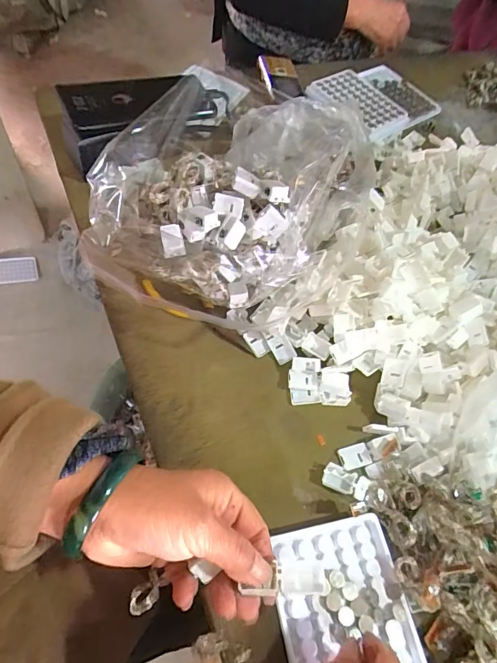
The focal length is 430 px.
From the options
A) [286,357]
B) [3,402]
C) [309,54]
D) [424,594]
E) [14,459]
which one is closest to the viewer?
[14,459]

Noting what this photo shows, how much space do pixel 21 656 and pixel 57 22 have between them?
1843mm

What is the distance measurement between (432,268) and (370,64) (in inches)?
18.39

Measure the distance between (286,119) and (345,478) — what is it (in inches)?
14.56

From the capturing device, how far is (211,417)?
37.4cm

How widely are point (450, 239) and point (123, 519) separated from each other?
415mm

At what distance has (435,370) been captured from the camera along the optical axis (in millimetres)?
382

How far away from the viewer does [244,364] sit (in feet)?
1.330

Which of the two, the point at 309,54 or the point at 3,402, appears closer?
the point at 3,402

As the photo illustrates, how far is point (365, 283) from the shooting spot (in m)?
0.423

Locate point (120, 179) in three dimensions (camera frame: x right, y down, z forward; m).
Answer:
(-0.101, -0.120, 0.336)

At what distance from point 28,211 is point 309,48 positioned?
798mm

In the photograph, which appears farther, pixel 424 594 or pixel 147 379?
pixel 147 379

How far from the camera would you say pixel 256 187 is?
37.9cm

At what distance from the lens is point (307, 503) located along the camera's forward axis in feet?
1.153

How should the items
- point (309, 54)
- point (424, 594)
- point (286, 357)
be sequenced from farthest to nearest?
point (309, 54)
point (286, 357)
point (424, 594)

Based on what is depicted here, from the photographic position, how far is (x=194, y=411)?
0.374 metres

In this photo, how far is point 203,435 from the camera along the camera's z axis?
36.7cm

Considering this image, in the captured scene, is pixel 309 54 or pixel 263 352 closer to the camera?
pixel 263 352

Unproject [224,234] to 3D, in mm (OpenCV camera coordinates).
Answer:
(-21, -86, 375)

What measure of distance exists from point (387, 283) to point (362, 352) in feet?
0.224

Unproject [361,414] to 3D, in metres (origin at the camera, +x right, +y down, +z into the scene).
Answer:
(0.105, 0.078, 0.397)

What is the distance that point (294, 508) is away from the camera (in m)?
0.349
